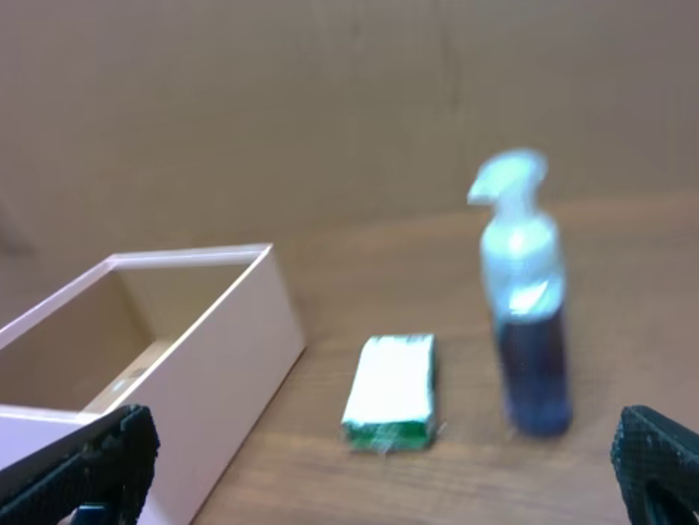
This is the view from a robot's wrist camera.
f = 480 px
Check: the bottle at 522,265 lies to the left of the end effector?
nope
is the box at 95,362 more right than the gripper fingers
nope
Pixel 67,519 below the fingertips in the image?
yep
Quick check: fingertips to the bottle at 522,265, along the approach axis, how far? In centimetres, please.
15.2
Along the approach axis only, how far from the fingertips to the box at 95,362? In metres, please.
0.287
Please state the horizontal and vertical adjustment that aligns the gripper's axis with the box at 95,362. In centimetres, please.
left 26.2, down 20.2
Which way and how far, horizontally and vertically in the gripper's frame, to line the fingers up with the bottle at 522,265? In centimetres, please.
right 7.3, down 3.6
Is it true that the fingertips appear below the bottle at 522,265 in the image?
yep
